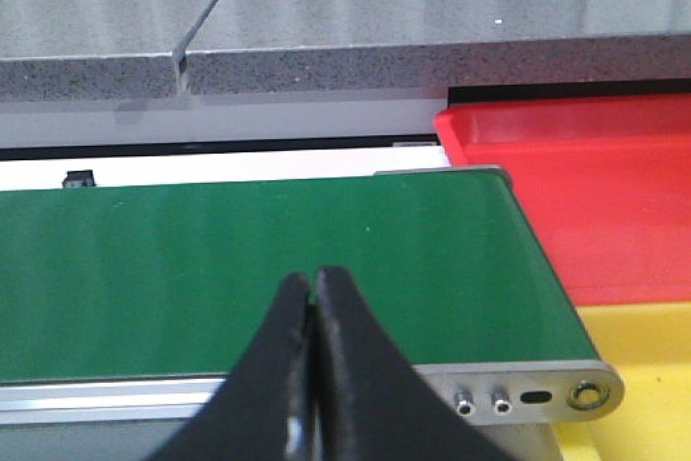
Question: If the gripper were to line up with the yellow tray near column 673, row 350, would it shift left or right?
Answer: Right.

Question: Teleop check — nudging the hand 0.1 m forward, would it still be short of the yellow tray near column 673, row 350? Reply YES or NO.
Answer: YES.

